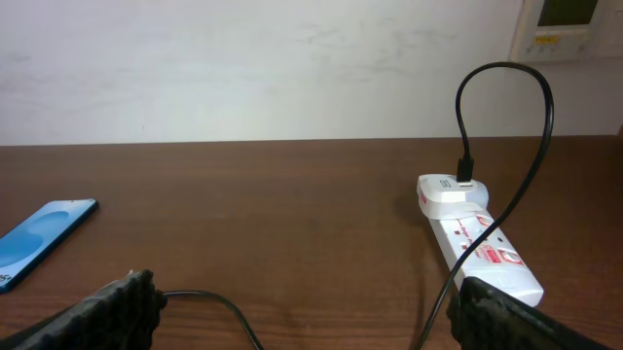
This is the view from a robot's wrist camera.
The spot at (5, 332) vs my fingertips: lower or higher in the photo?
lower
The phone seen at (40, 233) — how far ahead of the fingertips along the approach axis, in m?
about 0.244 m
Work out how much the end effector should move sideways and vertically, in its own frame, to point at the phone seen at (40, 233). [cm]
left: 33.1 cm, down: 15.5 cm
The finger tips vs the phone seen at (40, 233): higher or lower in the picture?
lower
